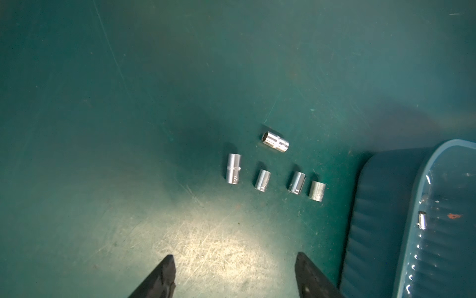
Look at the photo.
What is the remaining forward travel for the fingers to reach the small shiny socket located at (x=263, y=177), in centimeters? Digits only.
7.0
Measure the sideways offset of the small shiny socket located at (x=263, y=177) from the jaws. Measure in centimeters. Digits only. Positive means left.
-2.6
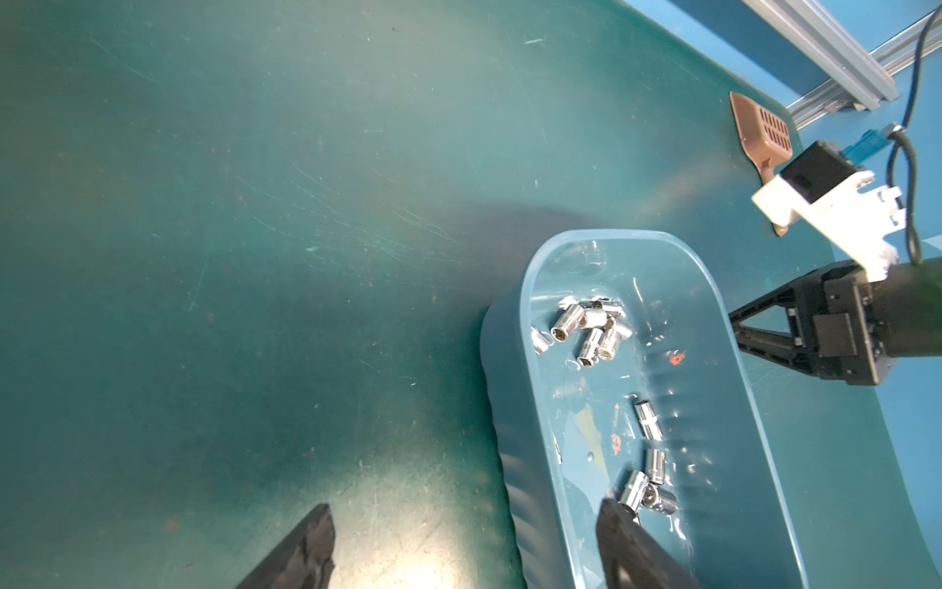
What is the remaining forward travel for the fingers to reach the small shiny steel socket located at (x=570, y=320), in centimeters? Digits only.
12.6
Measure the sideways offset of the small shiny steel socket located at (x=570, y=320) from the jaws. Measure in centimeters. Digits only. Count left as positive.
-6.8
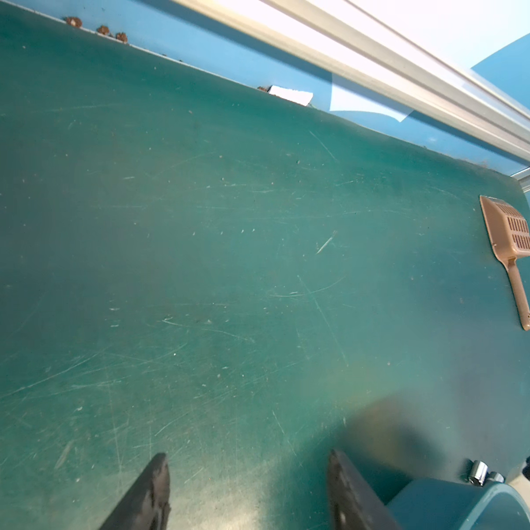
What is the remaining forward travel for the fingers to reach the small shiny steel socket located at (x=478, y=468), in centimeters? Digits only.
11.9
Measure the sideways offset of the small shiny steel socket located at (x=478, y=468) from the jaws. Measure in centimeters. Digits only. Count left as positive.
-22.8
